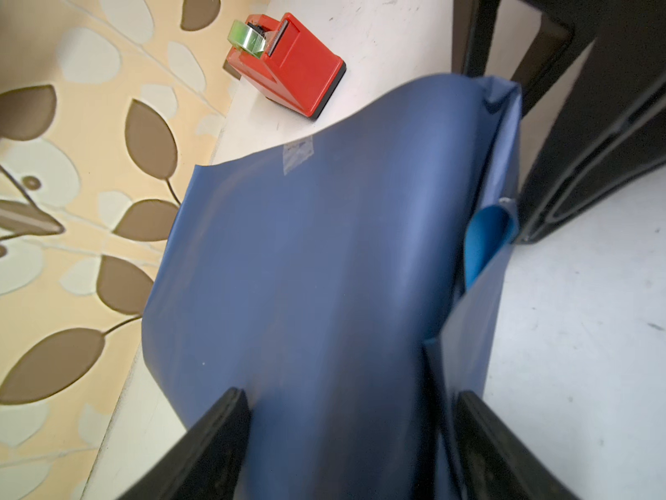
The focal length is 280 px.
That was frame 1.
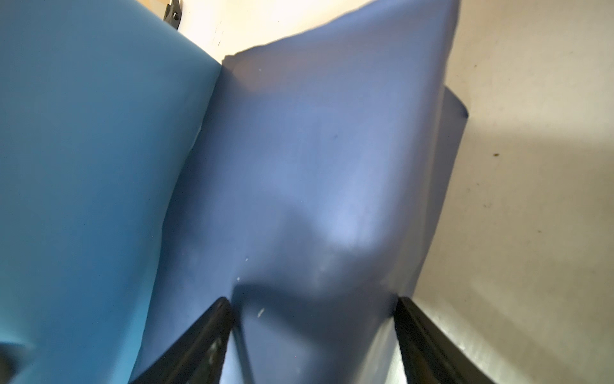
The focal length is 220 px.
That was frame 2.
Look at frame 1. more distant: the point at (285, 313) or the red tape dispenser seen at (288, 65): the red tape dispenser seen at (288, 65)
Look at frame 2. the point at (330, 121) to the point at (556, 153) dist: 95mm
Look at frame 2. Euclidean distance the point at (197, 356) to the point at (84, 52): 120mm
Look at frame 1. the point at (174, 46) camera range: 498mm
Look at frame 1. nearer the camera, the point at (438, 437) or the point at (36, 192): the point at (438, 437)
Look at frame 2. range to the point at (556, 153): 87mm
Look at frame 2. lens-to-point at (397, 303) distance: 95mm
